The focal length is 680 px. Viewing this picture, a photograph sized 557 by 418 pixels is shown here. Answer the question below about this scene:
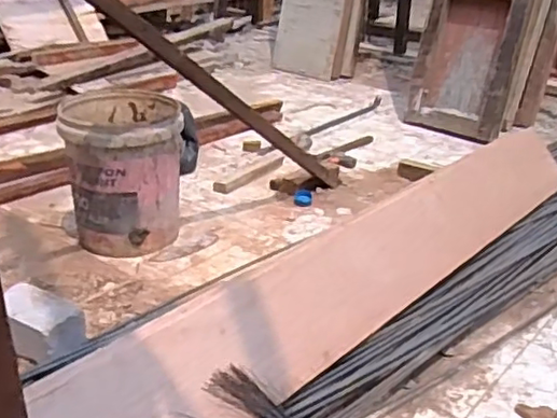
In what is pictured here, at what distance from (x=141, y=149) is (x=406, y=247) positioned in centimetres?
68.8

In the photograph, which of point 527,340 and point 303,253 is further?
point 527,340

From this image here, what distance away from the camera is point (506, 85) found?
8.283ft

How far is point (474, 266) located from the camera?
1.51 meters

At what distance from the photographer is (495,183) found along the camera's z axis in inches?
68.90

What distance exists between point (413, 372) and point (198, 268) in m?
0.64

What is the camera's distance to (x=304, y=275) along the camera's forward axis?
4.100ft

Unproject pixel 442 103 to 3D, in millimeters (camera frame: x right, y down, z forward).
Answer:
(664, -426, 2717)

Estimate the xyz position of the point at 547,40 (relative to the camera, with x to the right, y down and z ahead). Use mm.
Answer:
(1060, -664, 2620)

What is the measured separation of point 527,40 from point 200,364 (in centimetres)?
202.3

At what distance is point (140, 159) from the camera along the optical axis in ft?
5.49

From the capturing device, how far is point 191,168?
227.7 cm

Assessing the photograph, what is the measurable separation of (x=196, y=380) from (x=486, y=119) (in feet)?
6.13

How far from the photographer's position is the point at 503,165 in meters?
1.81

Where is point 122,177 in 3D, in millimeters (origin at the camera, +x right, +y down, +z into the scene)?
(-380, -77, 1670)

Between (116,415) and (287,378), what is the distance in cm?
29.1

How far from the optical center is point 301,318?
3.923 ft

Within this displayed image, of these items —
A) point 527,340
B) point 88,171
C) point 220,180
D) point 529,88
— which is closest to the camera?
point 527,340

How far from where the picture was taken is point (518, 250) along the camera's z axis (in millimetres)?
1635

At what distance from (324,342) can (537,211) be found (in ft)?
2.88

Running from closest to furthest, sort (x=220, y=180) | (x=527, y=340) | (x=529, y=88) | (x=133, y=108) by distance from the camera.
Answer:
1. (x=527, y=340)
2. (x=133, y=108)
3. (x=220, y=180)
4. (x=529, y=88)

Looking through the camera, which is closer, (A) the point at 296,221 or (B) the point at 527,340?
(B) the point at 527,340

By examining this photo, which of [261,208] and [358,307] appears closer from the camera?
[358,307]
